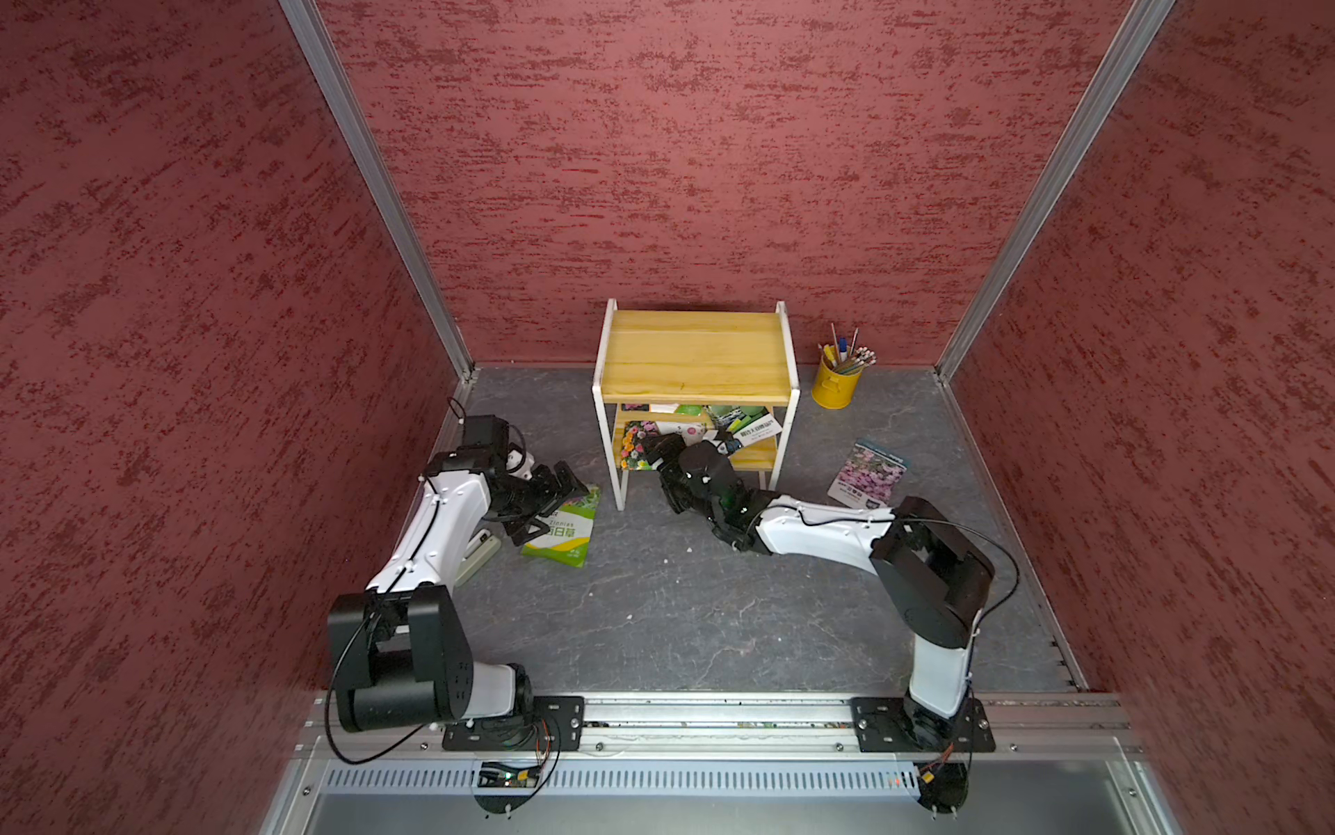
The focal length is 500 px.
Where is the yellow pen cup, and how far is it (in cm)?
(836, 383), 108.8 cm
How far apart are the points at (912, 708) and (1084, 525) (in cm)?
46.1
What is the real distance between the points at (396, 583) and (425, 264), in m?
0.793
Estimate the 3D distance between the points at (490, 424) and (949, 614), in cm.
59.3
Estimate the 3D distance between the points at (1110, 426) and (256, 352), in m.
1.249
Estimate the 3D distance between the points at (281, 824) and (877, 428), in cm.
119.4
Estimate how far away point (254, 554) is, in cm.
66.1
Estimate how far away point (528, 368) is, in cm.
122.6
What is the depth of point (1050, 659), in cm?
82.5
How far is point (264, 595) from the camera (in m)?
0.674
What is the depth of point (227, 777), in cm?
62.3
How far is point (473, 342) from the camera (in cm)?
122.2
